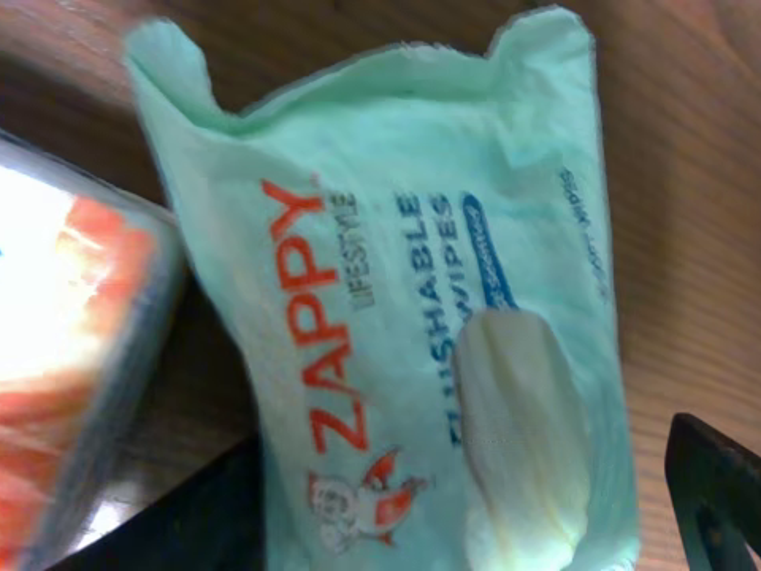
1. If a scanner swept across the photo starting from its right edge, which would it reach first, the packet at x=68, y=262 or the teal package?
the teal package
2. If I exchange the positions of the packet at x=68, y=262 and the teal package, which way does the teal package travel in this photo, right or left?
left
